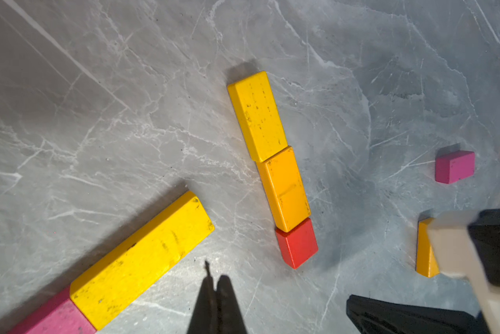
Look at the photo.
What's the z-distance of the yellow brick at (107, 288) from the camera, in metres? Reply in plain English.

The yellow brick at (107, 288) has a depth from the camera of 0.161 metres.

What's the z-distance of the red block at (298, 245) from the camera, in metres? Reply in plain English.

The red block at (298, 245) has a depth from the camera of 0.226 metres.

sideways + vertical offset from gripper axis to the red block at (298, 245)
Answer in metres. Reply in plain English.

Aligning the claw with the red block at (298, 245) in the gripper frame takes 0.068 metres to the right and 0.089 metres down.

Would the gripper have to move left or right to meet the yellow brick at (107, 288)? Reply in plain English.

To reach the yellow brick at (107, 288), the hand has to go left.

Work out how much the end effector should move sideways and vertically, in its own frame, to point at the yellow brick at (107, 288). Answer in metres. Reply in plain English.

The in-plane displacement from the gripper axis to the yellow brick at (107, 288) amounts to 0.068 metres to the left and 0.059 metres down.

